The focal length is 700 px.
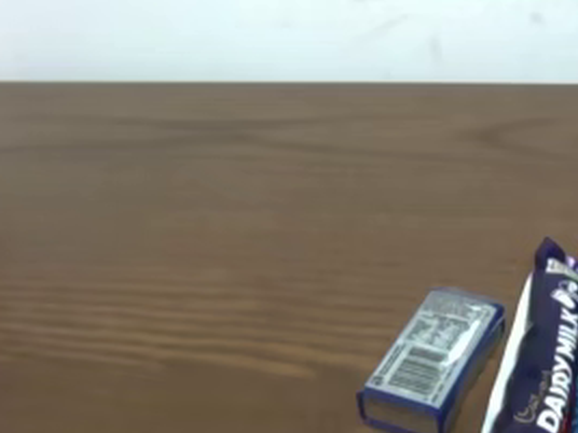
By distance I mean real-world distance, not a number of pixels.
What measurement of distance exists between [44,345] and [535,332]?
251 mm

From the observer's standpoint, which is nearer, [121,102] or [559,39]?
[559,39]

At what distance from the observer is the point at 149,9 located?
0.68 m

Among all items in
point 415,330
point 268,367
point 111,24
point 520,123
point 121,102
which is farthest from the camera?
point 111,24

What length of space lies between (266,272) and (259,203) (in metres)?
0.08

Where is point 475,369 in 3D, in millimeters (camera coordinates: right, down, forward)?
(84, 70, 306)

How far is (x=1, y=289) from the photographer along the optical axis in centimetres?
44.2

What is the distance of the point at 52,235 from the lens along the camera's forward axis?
48.3 cm

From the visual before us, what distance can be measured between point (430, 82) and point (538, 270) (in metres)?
0.32

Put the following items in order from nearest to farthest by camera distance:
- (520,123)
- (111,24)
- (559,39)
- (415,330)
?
(415,330) < (520,123) < (559,39) < (111,24)

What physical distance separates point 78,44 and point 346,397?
516 mm

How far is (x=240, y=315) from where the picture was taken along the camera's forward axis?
38.3 centimetres

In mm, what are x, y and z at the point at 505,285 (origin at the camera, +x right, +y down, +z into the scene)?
(117, 37, 366)

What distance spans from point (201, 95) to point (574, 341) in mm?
445

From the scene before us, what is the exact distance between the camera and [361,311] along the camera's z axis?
0.37 metres

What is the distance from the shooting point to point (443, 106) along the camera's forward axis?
0.57 metres

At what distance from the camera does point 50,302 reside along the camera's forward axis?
0.42 metres

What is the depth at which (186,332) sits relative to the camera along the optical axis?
379 millimetres

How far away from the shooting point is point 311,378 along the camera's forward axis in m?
0.33

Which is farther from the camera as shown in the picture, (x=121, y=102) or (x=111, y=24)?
(x=111, y=24)

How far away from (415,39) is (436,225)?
24.9 centimetres

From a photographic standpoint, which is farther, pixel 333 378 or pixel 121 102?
pixel 121 102

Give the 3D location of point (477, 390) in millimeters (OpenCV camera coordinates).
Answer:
(86, 80, 307)
